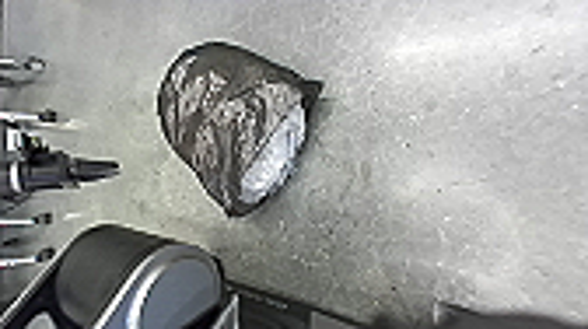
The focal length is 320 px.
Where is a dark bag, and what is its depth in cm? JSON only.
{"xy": [218, 113], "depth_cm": 60.8}
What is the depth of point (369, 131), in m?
0.625
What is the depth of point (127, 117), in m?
1.145
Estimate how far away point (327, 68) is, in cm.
67.8
